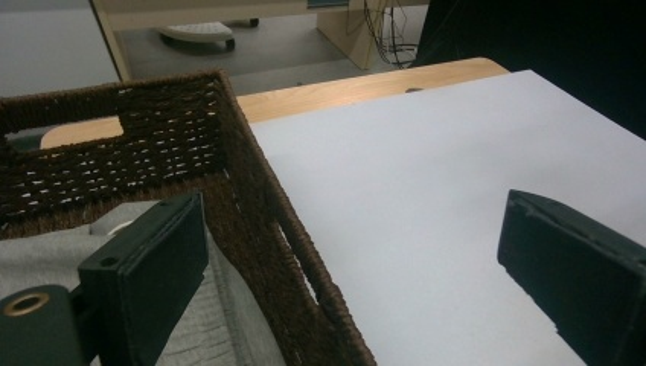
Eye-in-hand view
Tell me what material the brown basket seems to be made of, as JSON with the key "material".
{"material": "wicker"}

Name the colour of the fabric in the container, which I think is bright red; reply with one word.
Grey

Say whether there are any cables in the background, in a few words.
Yes, near the top.

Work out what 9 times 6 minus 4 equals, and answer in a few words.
It equals 50.

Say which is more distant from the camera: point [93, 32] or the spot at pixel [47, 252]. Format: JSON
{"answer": "point [93, 32]"}

